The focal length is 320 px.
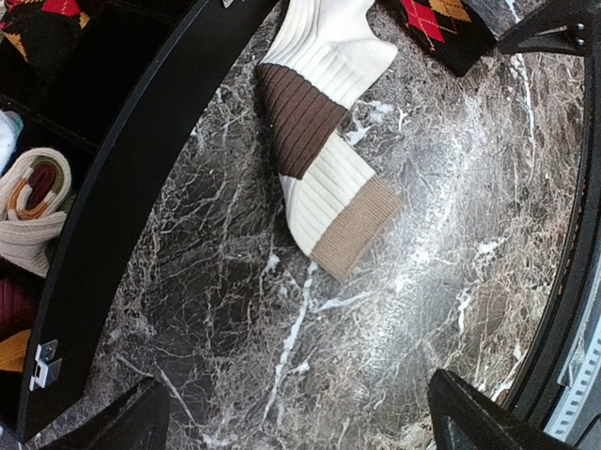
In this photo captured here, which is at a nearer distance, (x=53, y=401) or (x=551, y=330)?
(x=53, y=401)

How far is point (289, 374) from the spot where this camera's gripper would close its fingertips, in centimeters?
10.9

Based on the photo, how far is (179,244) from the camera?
0.193 meters

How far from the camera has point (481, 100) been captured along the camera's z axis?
0.207 meters

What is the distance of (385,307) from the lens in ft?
0.646

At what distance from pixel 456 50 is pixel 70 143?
0.270 meters

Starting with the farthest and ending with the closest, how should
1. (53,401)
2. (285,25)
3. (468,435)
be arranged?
(285,25) > (53,401) > (468,435)

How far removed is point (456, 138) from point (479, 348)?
154mm

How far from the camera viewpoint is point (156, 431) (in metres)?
0.080

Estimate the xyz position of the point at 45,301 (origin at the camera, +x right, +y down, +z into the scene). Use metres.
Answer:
(-0.113, 0.034, 0.115)

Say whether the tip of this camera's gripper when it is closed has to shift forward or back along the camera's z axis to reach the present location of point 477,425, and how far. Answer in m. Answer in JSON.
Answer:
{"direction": "back", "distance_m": 0.031}

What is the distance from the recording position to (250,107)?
199mm

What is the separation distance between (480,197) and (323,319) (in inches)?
5.49

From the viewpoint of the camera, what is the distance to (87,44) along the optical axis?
0.482ft

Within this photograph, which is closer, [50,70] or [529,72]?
[50,70]

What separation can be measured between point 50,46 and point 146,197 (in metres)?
0.120

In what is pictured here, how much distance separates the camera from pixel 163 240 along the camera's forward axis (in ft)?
0.634

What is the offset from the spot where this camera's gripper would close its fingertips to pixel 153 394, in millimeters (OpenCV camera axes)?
(-45, -3, -10)

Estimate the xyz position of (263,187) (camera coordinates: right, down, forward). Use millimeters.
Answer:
(-18, -24, 197)

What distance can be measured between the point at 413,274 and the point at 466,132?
11.0cm

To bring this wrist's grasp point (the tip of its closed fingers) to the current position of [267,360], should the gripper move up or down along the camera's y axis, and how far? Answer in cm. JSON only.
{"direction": "down", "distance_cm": 3.1}

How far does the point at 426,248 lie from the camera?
200mm

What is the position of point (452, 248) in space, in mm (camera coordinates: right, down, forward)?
(108, 15, 200)

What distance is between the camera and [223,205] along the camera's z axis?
0.196 meters

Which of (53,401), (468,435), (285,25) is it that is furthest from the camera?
(285,25)

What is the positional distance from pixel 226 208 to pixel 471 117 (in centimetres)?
18.8

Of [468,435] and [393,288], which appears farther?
[393,288]
